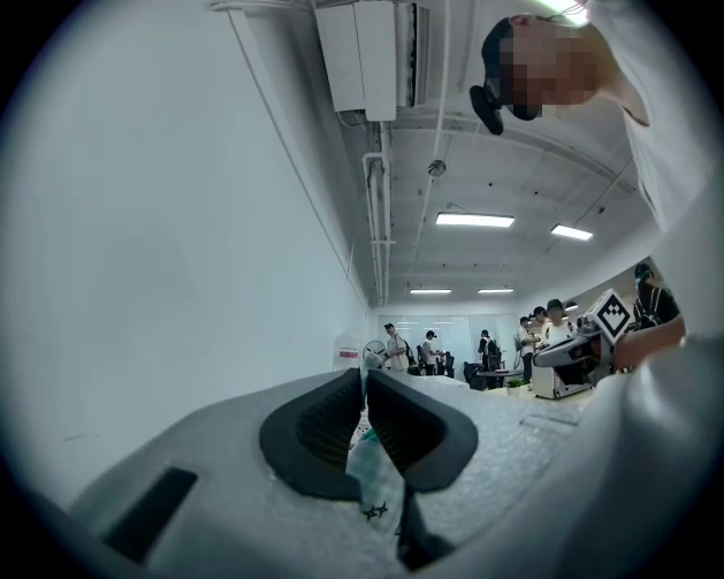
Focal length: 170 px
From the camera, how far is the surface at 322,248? about 1.55 m
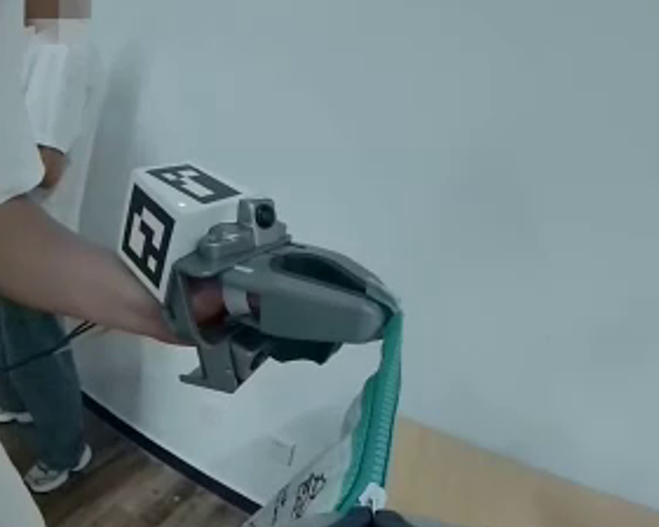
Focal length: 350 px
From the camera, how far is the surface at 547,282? about 0.70 m
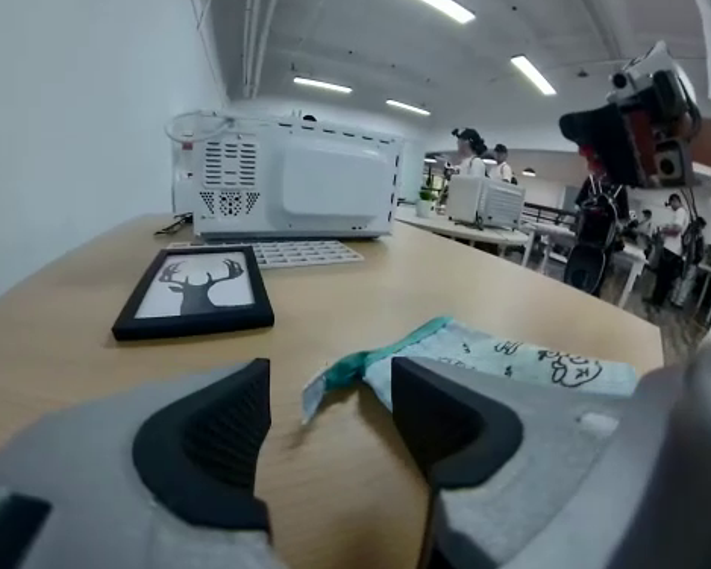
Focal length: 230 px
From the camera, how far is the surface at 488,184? about 1.08 m
